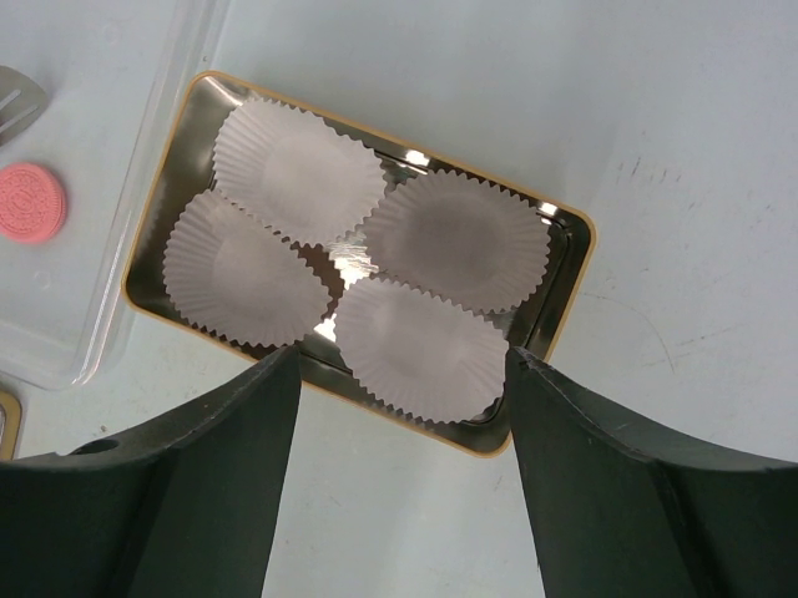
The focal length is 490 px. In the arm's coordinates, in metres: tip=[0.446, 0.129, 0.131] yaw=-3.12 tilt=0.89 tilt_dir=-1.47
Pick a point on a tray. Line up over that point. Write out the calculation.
Tray: pixel (533, 327)
Where the gripper would land: (420, 336)
Error right in the picture ≈ 0.054 m
Error up in the picture ≈ 0.004 m
Picture right, in the arm's axes = (cos(yaw), sin(yaw)) = (cos(-3.12), sin(-3.12)) = (-1.000, -0.022)
Picture up, in the arm's axes = (-sin(yaw), cos(yaw)) = (0.022, -1.000)
Move = error right × picture right + error up × picture up = 0.054 × (-1.000, -0.022) + 0.004 × (0.022, -1.000) = (-0.054, -0.005) m
Goal = tip + move = (0.446, 0.129) + (-0.054, -0.005) = (0.392, 0.124) m
Length of the move = √((-0.054)² + (-0.005)²) = 0.054 m
Lined up before moving (within 0.02 m)? 0.054 ≥ 0.02, so no
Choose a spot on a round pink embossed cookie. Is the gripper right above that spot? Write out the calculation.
Round pink embossed cookie: pixel (31, 193)
Where the gripper would land: (420, 336)
Error right in the picture ≈ -0.219 m
Error up in the picture ≈ 0.079 m
Picture right, in the arm's axes = (cos(yaw), sin(yaw)) = (cos(-3.12), sin(-3.12)) = (-1.000, -0.022)
Picture up, in the arm's axes = (-sin(yaw), cos(yaw)) = (0.022, -1.000)
Move = error right × picture right + error up × picture up = -0.219 × (-1.000, -0.022) + 0.079 × (0.022, -1.000) = (0.221, -0.074) m
Goal = tip + move = (0.446, 0.129) + (0.221, -0.074) = (0.667, 0.055) m
Length of the move = √(0.221² + (-0.074)²) = 0.233 m
Lined up (within 0.02 m)? 0.233 ≥ 0.02, so no
